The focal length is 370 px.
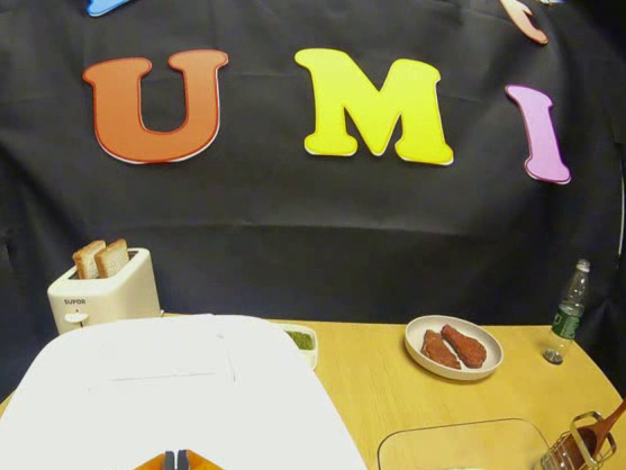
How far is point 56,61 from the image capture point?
578 mm

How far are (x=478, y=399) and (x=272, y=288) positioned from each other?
0.500 m

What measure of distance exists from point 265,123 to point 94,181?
0.387 meters

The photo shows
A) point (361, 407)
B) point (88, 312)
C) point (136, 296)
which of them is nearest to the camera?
point (88, 312)

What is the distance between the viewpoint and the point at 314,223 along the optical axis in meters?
0.764

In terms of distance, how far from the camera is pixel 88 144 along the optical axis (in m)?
0.633

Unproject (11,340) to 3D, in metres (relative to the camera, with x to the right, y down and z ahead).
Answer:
(-0.690, 0.260, 0.578)

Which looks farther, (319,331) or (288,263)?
(288,263)

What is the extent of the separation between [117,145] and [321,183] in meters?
0.438

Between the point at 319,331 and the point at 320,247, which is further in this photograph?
the point at 320,247

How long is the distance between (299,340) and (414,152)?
0.522 metres

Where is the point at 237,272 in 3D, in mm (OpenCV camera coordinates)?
(-162, 92, 754)

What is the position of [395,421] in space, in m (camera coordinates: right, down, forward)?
(0.131, 0.267, 0.416)

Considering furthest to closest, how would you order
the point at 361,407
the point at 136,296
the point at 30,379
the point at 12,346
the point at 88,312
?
the point at 12,346
the point at 136,296
the point at 361,407
the point at 88,312
the point at 30,379

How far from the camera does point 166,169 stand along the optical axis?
0.687 m

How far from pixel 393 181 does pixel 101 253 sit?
1.997 feet

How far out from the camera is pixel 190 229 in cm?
71.7

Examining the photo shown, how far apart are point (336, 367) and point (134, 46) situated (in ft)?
2.744

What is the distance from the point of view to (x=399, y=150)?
770mm

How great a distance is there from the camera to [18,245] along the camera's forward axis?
0.612 meters

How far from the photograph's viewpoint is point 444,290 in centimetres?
83.9

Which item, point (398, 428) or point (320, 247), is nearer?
point (398, 428)

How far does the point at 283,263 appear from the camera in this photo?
0.768 m
